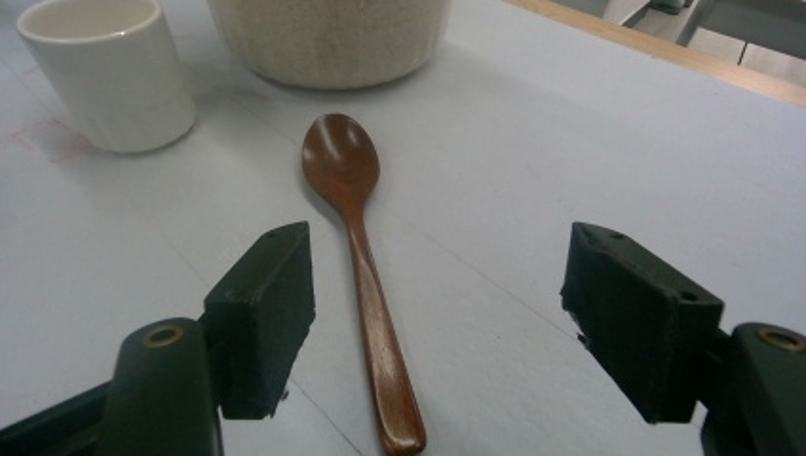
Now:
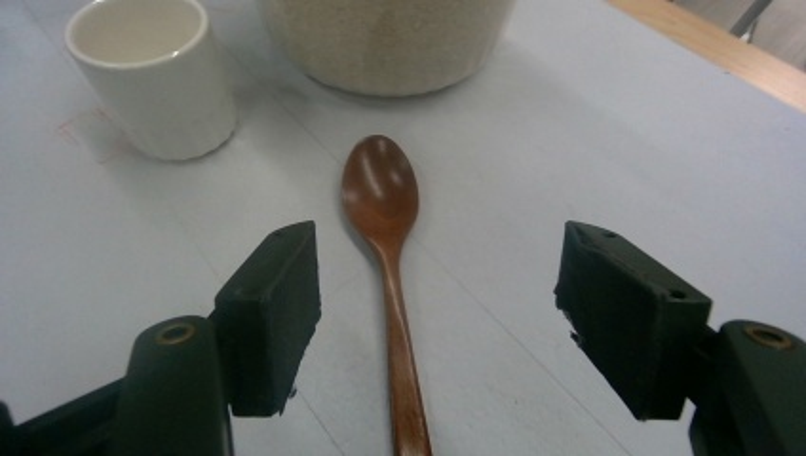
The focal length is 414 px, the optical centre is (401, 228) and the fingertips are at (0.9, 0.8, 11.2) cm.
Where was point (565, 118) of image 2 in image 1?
[514, 98]
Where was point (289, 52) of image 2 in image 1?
[245, 52]
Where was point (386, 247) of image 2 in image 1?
[349, 206]
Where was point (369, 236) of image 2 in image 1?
[331, 198]
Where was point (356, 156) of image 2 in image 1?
[314, 130]
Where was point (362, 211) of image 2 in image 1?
[322, 177]
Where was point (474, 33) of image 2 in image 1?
[415, 17]
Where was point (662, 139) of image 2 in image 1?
[607, 109]
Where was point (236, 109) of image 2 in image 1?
[195, 108]
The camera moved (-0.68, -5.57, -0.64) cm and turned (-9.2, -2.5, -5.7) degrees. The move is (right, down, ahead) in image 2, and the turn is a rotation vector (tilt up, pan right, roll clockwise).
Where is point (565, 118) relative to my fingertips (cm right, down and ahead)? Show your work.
In image 1: (514, 98)
Lens distortion: small
Corrected for the turn = (514, 98) rotated by (9.2, 2.5, 5.7) degrees = (559, 32)
Shift in y = 32 - 118 = -86 px
Pixels from centre = 32 - 228 = -196 px
Depth = (focal length * move down - pixels from centre * move ahead) / shift = (414 * (-5.57) - (-196) * (-0.64)) / (-86) = (-2305.98 - 125.44) / (-86) = -2431.42 / (-86) = 28.3 cm
Right of the camera = (x - centre x) * depth / focal length = (565 - 401) * 28.3 / 414 = 11.2 cm
Down from the camera = (y - centre y) * depth / focal length = (118 - 228) * 28.3 / 414 = -7.5 cm
From the fingertips = (right, down, depth) - fingertips = (11.2, -7.5, 28.3) - (0.9, 0.8, 11.2) = (10.3, -8.3, 17.1) cm
Between the fingers? no
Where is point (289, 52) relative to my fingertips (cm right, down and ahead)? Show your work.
In image 1: (245, 52)
Lens distortion: small
Corrected for the turn = (245, 52) rotated by (9.2, 2.5, 5.7) degrees = (275, -45)
Shift in y = -45 - 52 = -97 px
Pixels from centre = -45 - 228 = -273 px
Depth = (focal length * move down - pixels from centre * move ahead) / shift = (414 * (-5.57) - (-273) * (-0.64)) / (-97) = (-2305.98 - 174.72) / (-97) = -2480.7 / (-97) = 25.6 cm
Right of the camera = (x - centre x) * depth / focal length = (289 - 401) * 25.6 / 414 = -6.9 cm
Down from the camera = (y - centre y) * depth / focal length = (52 - 228) * 25.6 / 414 = -10.9 cm
From the fingertips = (right, down, depth) - fingertips = (-6.9, -10.9, 25.6) - (0.9, 0.8, 11.2) = (-7.8, -11.7, 14.4) cm
Between the fingers? no
